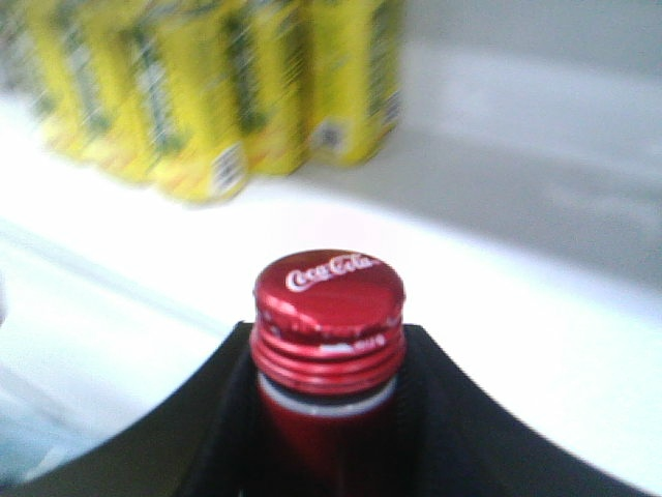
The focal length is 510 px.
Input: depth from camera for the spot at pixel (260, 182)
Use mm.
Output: 423mm
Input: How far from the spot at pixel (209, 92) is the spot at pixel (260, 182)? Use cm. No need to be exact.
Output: 10cm
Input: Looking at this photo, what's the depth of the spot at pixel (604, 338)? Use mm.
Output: 299mm
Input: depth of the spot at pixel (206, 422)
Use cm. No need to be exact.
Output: 7cm
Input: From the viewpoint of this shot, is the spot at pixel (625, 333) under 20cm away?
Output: No
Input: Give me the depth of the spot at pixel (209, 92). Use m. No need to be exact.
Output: 0.34m
